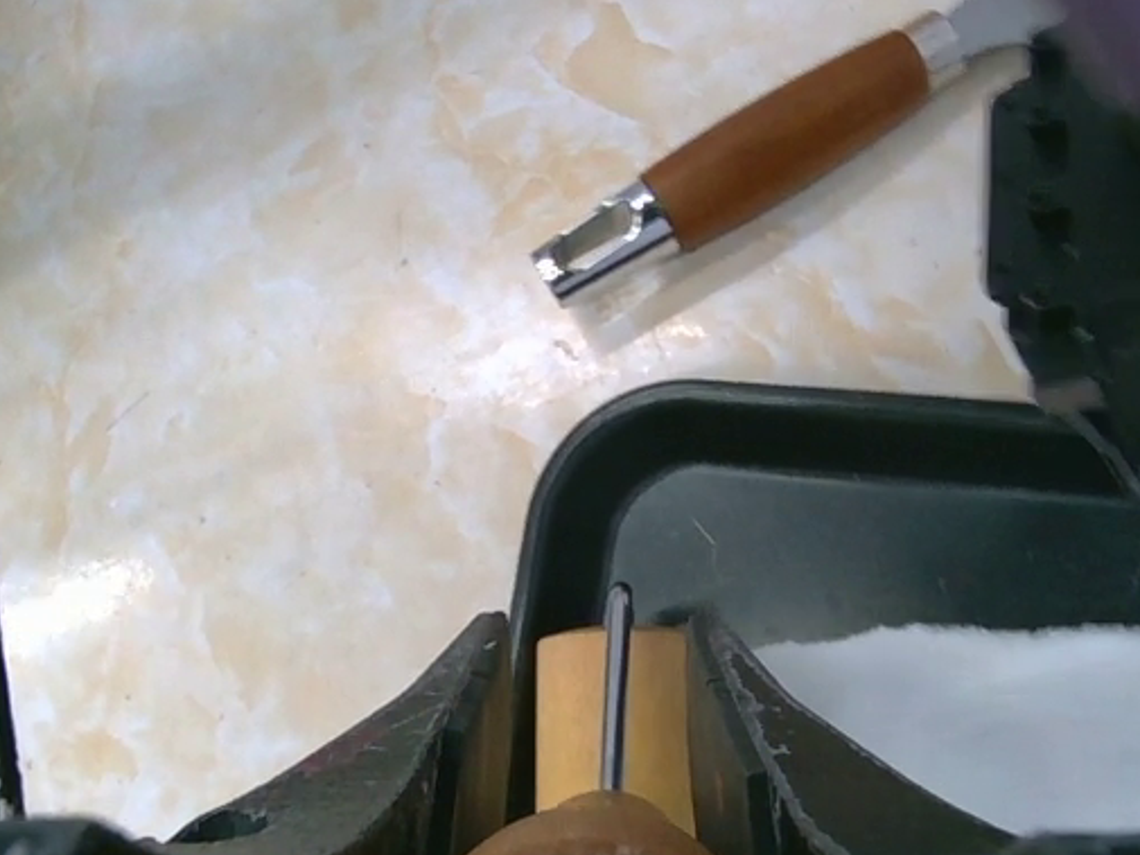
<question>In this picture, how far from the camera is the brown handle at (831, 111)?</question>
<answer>25.0 cm</answer>
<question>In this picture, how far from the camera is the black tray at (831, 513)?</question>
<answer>24.8 cm</answer>
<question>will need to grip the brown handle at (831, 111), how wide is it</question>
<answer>2.4 cm</answer>
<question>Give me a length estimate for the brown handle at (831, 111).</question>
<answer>7.6 cm</answer>
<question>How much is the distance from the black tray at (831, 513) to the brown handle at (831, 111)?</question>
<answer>10.3 cm</answer>
